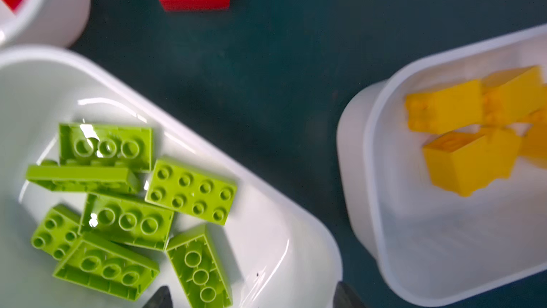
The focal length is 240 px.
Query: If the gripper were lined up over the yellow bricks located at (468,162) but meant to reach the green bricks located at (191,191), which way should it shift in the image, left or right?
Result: left
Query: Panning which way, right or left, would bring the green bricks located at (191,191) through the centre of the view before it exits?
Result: left
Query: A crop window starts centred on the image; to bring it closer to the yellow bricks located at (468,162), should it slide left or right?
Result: right
